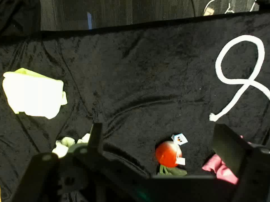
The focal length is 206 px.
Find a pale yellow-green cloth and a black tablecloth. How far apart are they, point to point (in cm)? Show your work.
Pale yellow-green cloth: at (33, 94), depth ≈ 55.4 cm
Black tablecloth: at (150, 70), depth ≈ 58.5 cm
Difference across the image ≈ 32.4 cm
Depth difference = 58.5 − 55.4 = 3.1 cm
Total distance = √(difference across the image² + depth difference²) = √(32.4² + 3.1²) = 32.5 cm
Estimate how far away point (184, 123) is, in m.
0.646
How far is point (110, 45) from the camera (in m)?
0.554
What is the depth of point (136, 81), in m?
0.594
